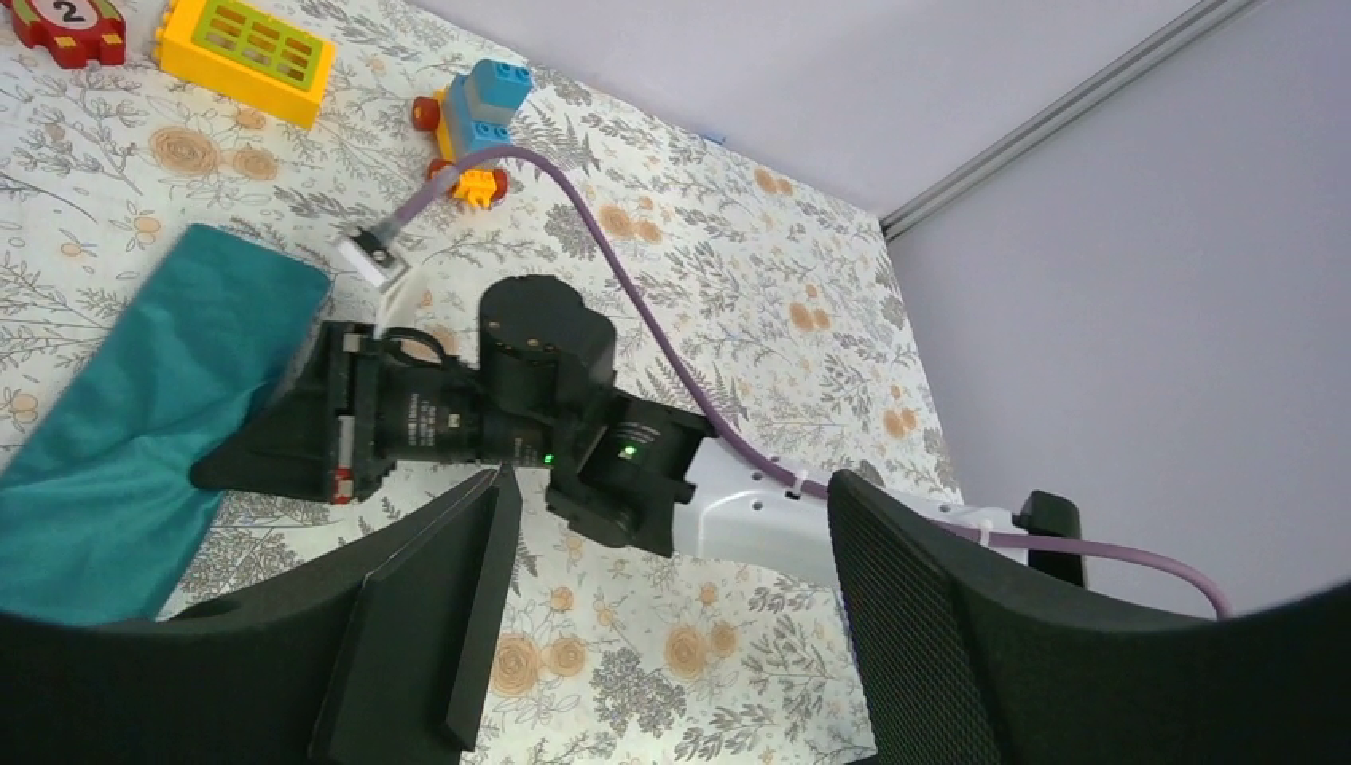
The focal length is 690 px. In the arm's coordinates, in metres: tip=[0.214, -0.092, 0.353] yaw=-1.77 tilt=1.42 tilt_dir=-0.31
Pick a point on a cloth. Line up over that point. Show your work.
Cloth: pixel (105, 513)
Where the gripper would land: (315, 659)
Gap right in the image ≈ -0.117 m
Gap up in the image ≈ 0.058 m
Image right, in the arm's axes = (cos(yaw), sin(yaw)) = (cos(-1.77), sin(-1.77)) = (-0.198, -0.980)
Image up, in the arm's axes = (-sin(yaw), cos(yaw)) = (0.980, -0.198)
Move = gap right × image right + gap up × image up = -0.117 × (-0.198, -0.980) + 0.058 × (0.980, -0.198) = (0.080, 0.103) m
Goal = tip + move = (0.214, -0.092) + (0.080, 0.103) = (0.294, 0.011) m
Length of the move = √(0.080² + 0.103²) = 0.130 m
Lined up before the move (within 0.02 m)? 0.130 ≥ 0.02, so no
